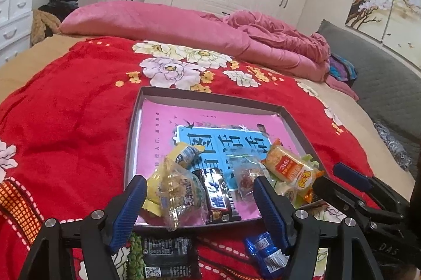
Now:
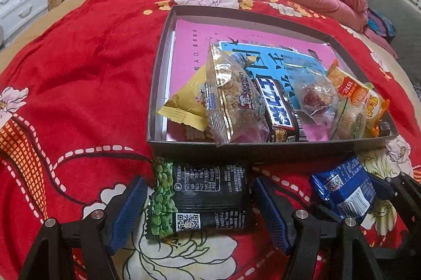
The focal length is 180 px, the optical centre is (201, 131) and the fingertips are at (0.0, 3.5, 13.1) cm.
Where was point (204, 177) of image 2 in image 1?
[161, 246]
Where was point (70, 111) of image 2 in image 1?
[58, 187]
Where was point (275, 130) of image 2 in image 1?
[212, 211]
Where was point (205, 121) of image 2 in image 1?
[161, 208]
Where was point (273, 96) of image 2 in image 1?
[213, 184]
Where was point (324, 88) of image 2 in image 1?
[257, 174]
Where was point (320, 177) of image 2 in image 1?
[251, 239]
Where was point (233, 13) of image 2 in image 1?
[192, 94]
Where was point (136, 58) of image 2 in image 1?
[108, 141]
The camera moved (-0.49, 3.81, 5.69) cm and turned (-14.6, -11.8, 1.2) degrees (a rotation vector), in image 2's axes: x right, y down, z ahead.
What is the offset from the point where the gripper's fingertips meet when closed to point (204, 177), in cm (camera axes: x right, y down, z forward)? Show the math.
Same point in image 1: (161, 246)
Lens distortion: too large to triangulate
Estimated depth ≈ 10.0 cm
Right of the camera = (x − centre x) × depth / focal length = (204 − 201) × 10.0 / 180 = 0.2 cm
Down from the camera = (y − centre y) × depth / focal length = (177 − 131) × 10.0 / 180 = 2.6 cm
From the fingertips = (right, down, depth) − fingertips = (0.2, 2.6, 10.0) − (0.0, 3.5, 13.1) = (0.2, -0.9, -3.1) cm
Between the fingers? maybe
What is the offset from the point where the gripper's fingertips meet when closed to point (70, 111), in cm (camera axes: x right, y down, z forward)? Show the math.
Same point in image 1: (58, 187)
Lens distortion: too large to triangulate
Estimated depth ≈ 11.5 cm
Right of the camera ≈ -10.5 cm
Down from the camera ≈ -1.6 cm
From the fingertips = (right, down, depth) − fingertips = (-10.5, -1.6, 11.5) − (0.0, 3.5, 13.1) = (-10.5, -5.1, -1.6) cm
Between the fingers? no
